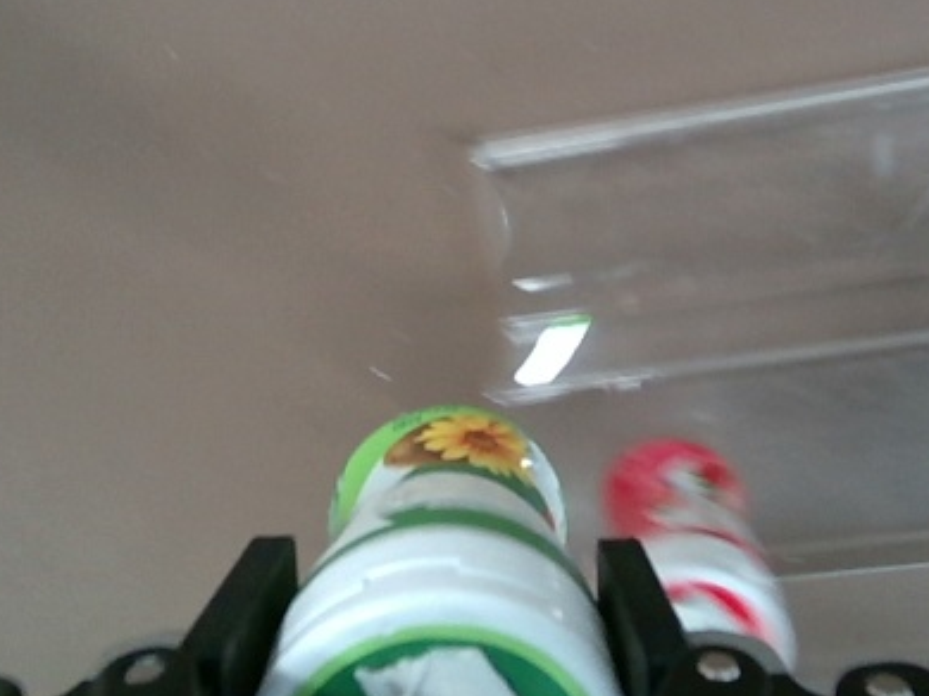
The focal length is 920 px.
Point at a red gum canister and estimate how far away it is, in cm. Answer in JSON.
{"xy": [675, 496], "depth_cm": 30.5}
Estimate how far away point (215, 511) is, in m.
0.47
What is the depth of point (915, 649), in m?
0.45
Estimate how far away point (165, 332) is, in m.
0.45
